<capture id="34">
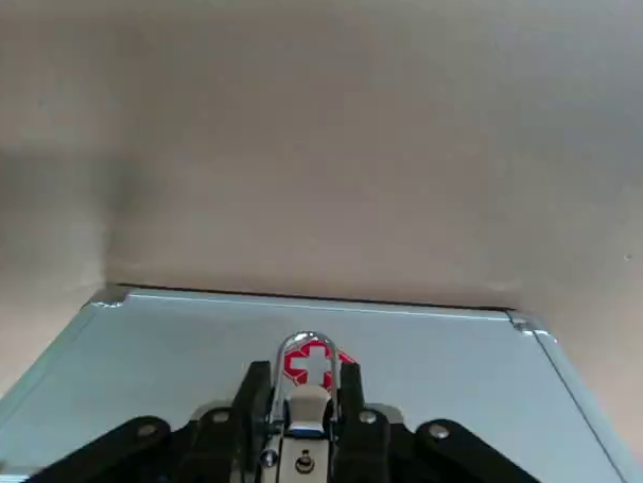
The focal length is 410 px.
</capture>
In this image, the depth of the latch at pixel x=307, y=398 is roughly 15 centimeters.
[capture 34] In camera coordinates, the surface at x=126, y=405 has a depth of 16 centimeters.
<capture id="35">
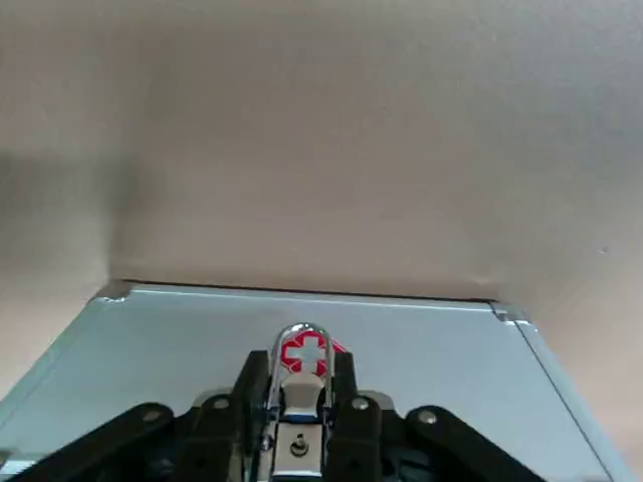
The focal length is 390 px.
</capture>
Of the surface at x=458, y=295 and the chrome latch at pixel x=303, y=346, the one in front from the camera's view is the chrome latch at pixel x=303, y=346.
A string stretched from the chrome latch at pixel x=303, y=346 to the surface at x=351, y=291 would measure 6 centimeters.
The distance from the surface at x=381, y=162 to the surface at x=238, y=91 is 7 centimeters.
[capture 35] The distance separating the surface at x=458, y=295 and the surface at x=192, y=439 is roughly 18 centimeters.
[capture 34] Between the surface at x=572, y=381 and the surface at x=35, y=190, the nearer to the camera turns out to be the surface at x=572, y=381.
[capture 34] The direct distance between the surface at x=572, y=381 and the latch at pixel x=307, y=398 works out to 12 centimeters.
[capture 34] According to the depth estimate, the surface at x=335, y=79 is 18 centimeters from the camera.
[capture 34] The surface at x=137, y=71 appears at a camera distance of 18 centimeters.
